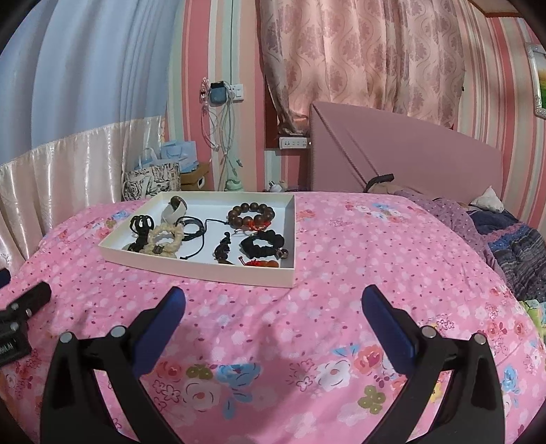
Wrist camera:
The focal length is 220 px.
**Question:** Figure out whether the shallow white tray at 202,270 or the point at 358,60 is nearer the camera.
**Answer:** The shallow white tray at 202,270

**Question:** Figure out whether the black scrunchie at 265,244 or the point at 272,73 is nearer the camera.
**Answer:** The black scrunchie at 265,244

**Question:** Figure out whether the pink headboard at 404,151 or the point at 176,57 is nearer the camera.
**Answer:** The point at 176,57

**Question:** Figure out whether the point at 403,216 or the point at 434,313 is nearer the camera.
**Answer:** The point at 434,313

**Question:** How far off is the point at 271,368 from whoever took this picture (metres)?
**Answer:** 0.169 m

**Question:** Depth to the point at 174,360, please. (in metres)
**Answer:** 0.167 m

